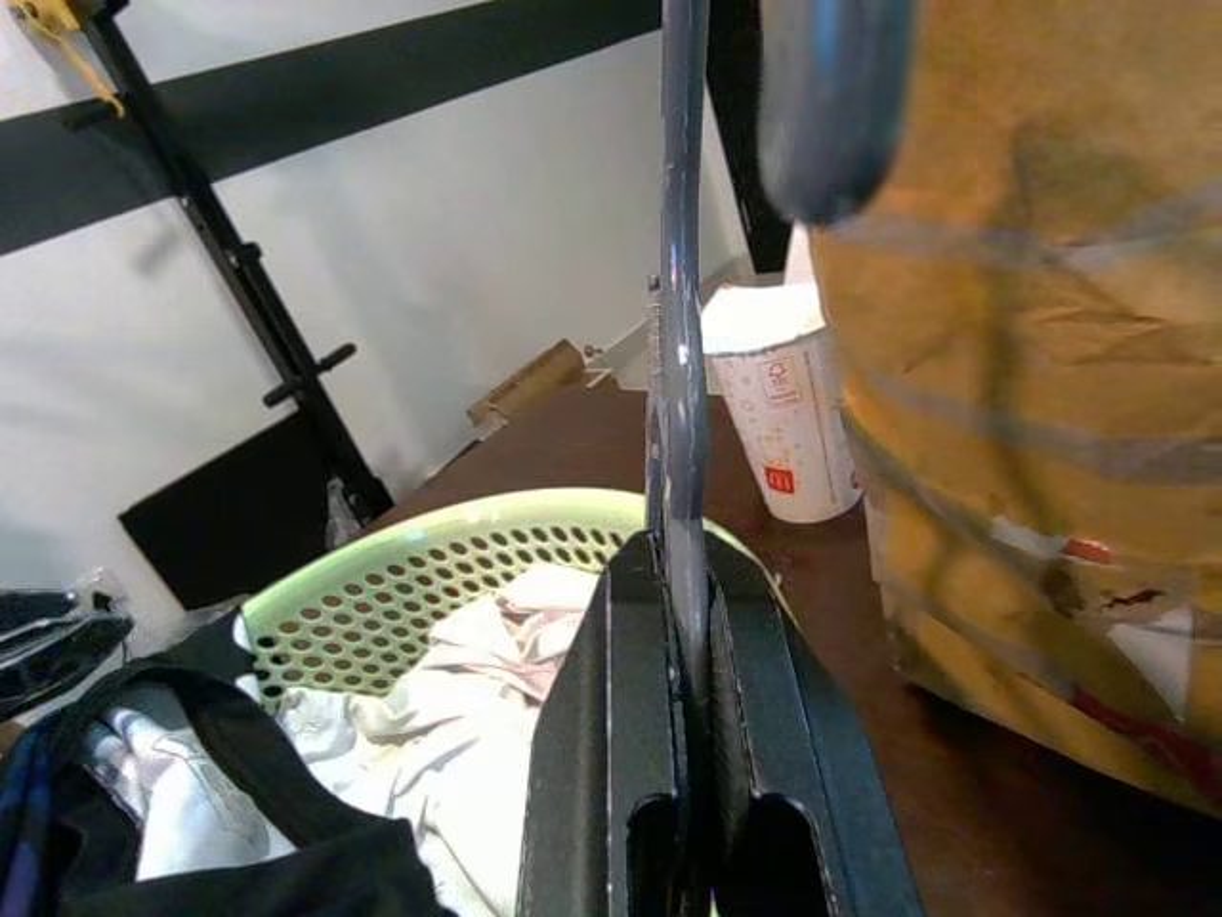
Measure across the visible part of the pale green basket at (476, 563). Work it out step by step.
Real size ≈ 21.2 cm
Edges: (256, 674), (622, 491)
Size in the image = sqrt((622 - 256)^2 + (674 - 491)^2) = 409 px
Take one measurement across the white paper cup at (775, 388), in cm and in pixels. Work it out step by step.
Real size ≈ 14.1 cm
Edges: (755, 288), (803, 522)
Size in the image = sqrt((803 - 755)^2 + (522 - 288)^2) = 239 px
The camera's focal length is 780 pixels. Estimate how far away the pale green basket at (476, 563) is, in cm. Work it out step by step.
Distance = focal length * real size / size in the image = 780 * 21.2 / 409 = 40.4 cm
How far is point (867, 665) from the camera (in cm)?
35.5
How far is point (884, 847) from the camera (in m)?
0.062
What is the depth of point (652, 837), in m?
0.067
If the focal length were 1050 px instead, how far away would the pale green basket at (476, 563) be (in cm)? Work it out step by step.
Distance = focal length * real size / size in the image = 1050 * 21.2 / 409 = 54.4 cm
